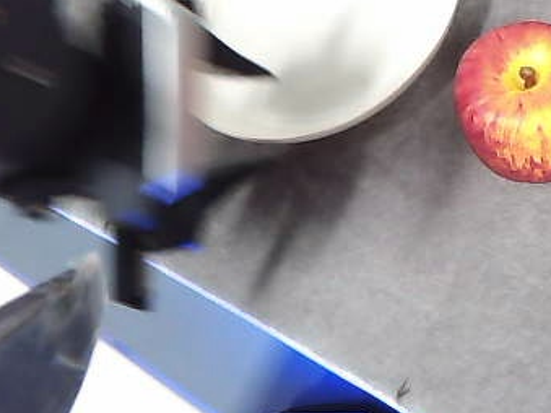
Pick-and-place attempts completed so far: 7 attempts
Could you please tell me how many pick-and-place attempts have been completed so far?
So far, 7 attempts have been completed.

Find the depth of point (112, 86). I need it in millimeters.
271 mm

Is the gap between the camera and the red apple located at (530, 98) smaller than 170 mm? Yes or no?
no

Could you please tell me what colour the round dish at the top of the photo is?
White or off-white

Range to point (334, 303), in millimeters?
389 mm

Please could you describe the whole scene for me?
The view looks down on a grey surface with a round, pale dish at the top and a red and yellow apple to its right. Dark, blurry gripper parts cover much of the left side. A blue-edged strip runs diagonally across the lower left, with a bright white area beyond it.

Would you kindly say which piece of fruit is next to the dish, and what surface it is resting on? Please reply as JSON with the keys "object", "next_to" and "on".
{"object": "apple", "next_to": "dish", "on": "grey surface"}

